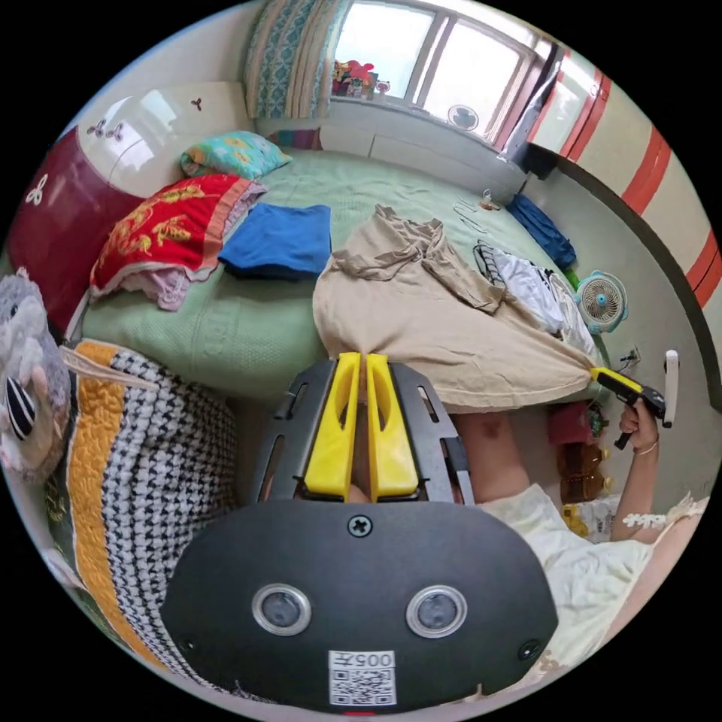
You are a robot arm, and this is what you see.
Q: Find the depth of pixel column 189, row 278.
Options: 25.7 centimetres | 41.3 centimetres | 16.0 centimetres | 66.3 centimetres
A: 41.3 centimetres
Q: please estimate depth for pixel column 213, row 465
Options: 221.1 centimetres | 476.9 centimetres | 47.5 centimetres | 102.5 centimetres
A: 47.5 centimetres
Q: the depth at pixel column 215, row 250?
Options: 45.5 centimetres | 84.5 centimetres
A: 45.5 centimetres
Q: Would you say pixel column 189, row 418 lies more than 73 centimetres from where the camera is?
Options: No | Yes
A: No
